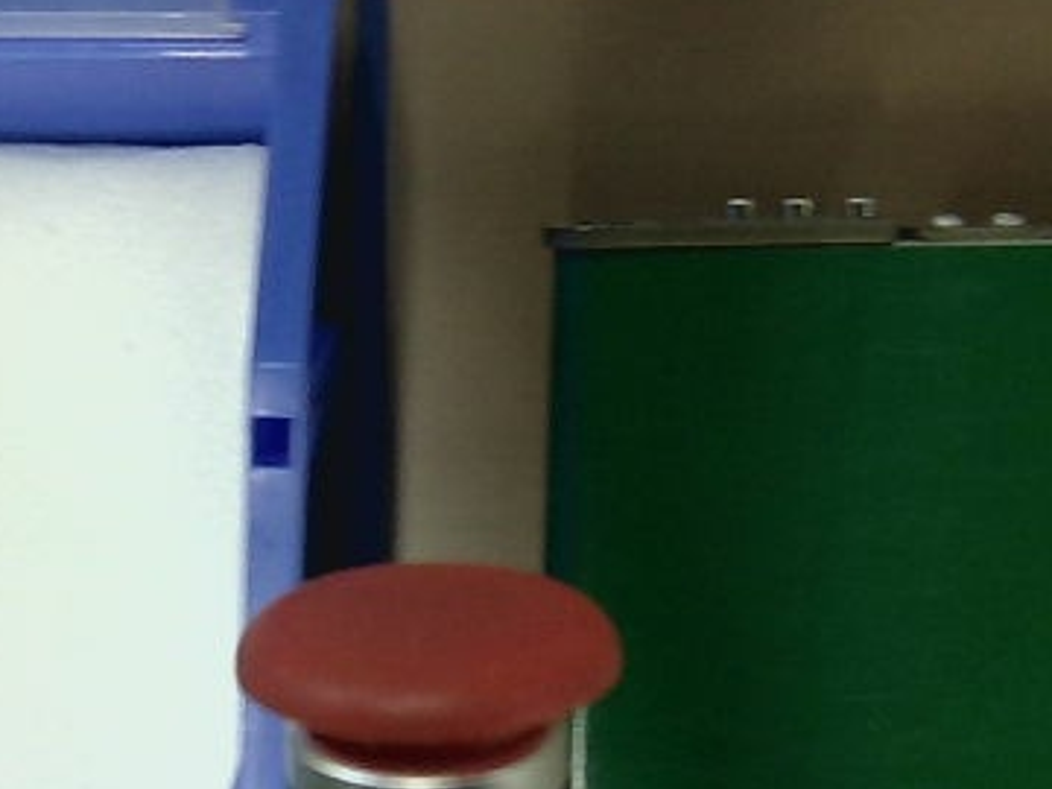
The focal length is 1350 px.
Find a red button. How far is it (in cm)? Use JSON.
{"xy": [407, 664], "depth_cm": 13.9}
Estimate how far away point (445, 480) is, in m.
0.41
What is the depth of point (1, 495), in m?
0.39
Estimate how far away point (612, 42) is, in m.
0.38
